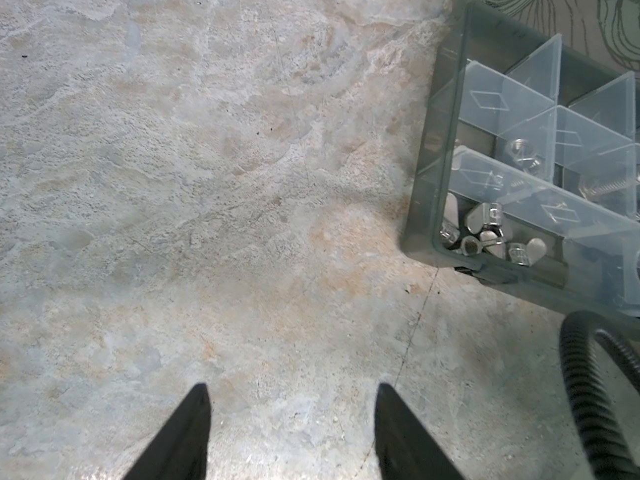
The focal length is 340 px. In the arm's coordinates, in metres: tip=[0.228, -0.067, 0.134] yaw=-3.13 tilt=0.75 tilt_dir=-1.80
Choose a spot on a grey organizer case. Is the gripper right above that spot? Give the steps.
Grey organizer case: at (423, 190)
Spot straight below the gripper: (246, 344)
Offset right in the image: about 0.122 m
Offset up in the image: about 0.096 m
Image right, in the arm's axes = (cos(yaw), sin(yaw)) = (cos(-3.13), sin(-3.13)) = (-1.000, -0.012)
Image up, in the arm's axes = (-sin(yaw), cos(yaw)) = (0.012, -1.000)
Move = offset right * image right + offset up * image up = 0.122 * (-1.000, -0.012) + 0.096 * (0.012, -1.000) = (-0.121, -0.097) m
New position = tip + move = (0.228, -0.067) + (-0.121, -0.097) = (0.107, -0.164) m
Distance to move = sqrt((-0.121)^2 + (-0.097)^2) = 0.155 m
Lined up (within 0.02 m)? 0.155 >= 0.02, so no
